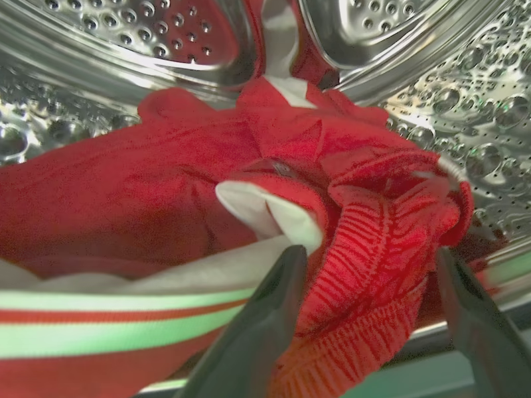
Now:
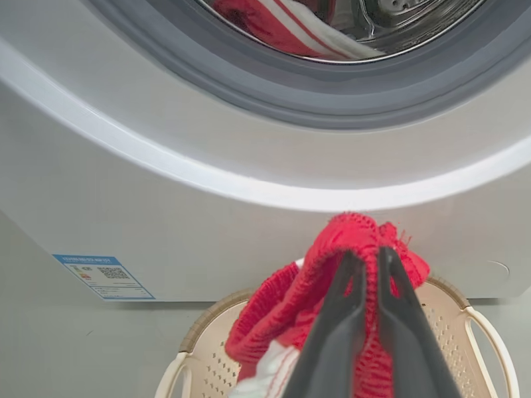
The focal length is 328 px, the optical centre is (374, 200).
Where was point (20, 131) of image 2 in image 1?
out of view
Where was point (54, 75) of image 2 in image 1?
out of view
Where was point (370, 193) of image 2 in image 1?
out of view
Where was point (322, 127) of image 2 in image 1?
out of view
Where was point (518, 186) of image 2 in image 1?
out of view
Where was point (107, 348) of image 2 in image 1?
out of view
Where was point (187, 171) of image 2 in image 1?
out of view
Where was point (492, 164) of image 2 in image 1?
out of view
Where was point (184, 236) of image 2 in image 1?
out of view
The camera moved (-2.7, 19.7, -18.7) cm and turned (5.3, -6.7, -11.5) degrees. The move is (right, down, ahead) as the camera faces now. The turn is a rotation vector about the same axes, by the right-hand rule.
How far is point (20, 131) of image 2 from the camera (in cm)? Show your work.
Same point in image 1: out of view, so can't triangulate
Depth by eye ≈ 20.1 cm
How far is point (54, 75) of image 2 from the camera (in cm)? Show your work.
Same point in image 1: out of view, so can't triangulate
Depth by eye ≈ 19.3 cm
